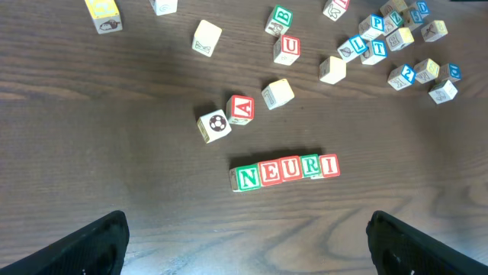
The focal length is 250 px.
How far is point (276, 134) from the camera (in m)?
0.361
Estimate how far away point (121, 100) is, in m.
0.301
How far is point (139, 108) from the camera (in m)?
0.306
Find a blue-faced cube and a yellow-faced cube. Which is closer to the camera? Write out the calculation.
Blue-faced cube: at (402, 75), depth ≈ 43.5 cm
Yellow-faced cube: at (332, 66), depth ≈ 38.5 cm
Compare the depths: 38.5 < 43.5
Closer: yellow-faced cube
